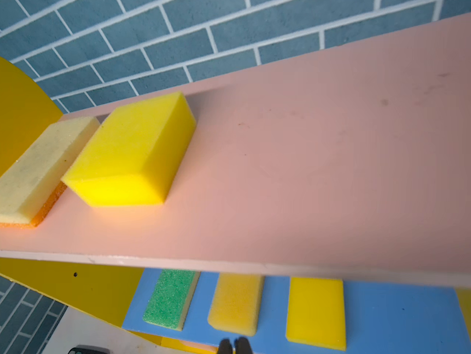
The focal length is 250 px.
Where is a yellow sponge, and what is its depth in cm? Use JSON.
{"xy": [122, 171], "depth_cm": 15.8}
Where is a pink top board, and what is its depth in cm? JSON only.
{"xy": [382, 159], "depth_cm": 13.7}
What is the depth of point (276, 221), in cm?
13.6
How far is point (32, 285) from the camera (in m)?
0.307
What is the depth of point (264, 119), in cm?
19.2
